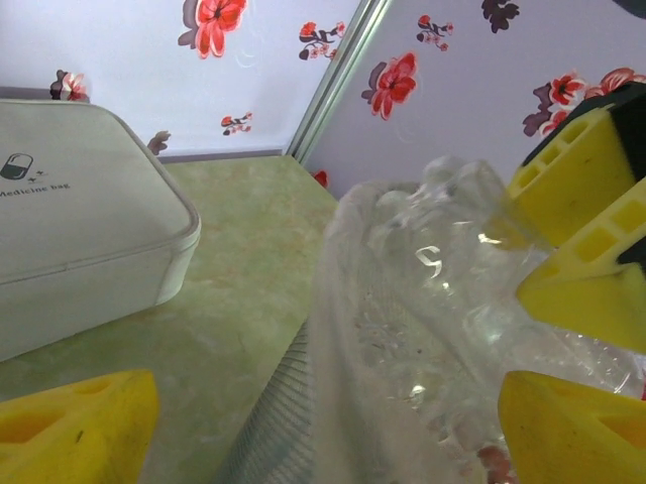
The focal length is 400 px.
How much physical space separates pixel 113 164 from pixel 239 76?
0.28 m

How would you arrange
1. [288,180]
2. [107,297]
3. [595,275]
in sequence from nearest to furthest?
[595,275], [107,297], [288,180]

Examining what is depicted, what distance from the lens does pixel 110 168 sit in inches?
15.17

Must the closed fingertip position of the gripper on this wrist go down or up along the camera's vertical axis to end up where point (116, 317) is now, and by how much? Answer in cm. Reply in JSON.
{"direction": "down", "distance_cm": 4.1}

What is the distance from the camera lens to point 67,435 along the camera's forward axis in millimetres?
63

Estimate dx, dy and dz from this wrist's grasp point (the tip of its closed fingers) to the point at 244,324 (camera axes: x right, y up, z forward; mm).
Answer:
(-89, -63, 350)

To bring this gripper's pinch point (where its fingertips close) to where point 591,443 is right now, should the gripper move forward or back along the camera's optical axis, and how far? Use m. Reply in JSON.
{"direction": "back", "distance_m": 0.032}

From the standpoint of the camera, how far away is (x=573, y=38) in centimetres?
53.3

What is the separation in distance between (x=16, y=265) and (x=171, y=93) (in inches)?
13.49

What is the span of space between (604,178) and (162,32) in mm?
493

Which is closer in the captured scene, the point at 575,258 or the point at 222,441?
the point at 575,258

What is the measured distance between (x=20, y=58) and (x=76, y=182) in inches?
6.15

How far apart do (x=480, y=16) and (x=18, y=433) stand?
27.79 inches

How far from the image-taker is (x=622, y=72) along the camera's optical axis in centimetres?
51.0

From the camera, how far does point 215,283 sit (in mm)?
467

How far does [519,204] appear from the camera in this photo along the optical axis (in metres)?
0.16

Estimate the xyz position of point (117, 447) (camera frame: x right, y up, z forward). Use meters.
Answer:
(-0.041, -0.041, 0.078)

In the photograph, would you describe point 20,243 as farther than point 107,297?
No

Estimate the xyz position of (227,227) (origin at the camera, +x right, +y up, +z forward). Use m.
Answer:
(-0.133, 0.020, 0.551)

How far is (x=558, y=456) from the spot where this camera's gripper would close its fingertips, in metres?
0.05

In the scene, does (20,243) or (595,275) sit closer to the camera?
(595,275)

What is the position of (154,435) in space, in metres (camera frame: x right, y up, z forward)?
(-0.137, -0.158, 0.321)

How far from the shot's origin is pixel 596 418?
67mm

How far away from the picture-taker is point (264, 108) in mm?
687

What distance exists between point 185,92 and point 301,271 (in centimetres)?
29.8

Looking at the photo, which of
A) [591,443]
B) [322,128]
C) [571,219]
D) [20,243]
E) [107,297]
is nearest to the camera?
[591,443]

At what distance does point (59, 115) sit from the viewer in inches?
15.89
